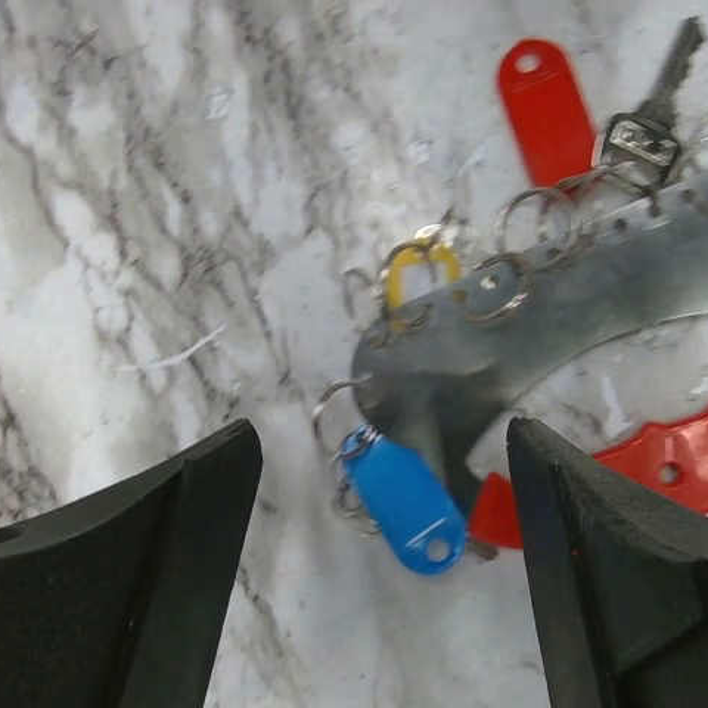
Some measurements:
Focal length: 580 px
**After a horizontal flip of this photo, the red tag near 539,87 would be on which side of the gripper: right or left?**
left

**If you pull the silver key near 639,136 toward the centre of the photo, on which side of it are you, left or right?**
left

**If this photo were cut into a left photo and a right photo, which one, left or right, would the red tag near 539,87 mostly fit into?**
right

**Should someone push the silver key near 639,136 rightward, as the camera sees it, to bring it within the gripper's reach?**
no

